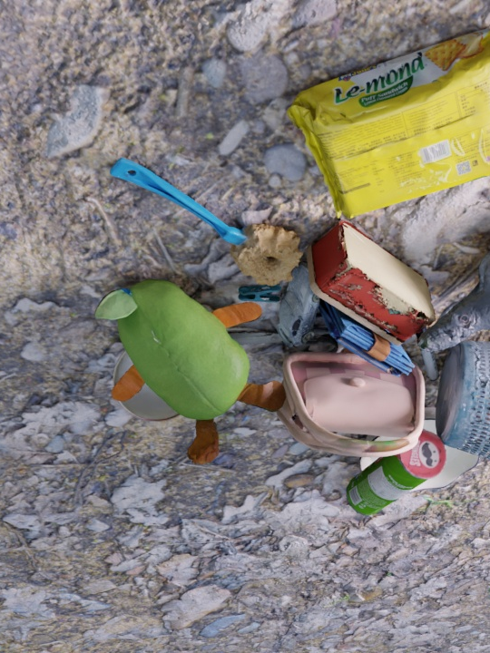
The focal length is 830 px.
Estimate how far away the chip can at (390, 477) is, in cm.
123.4
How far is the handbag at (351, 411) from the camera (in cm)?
106.8
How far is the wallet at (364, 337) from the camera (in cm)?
109.0
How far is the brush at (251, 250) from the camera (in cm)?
96.5
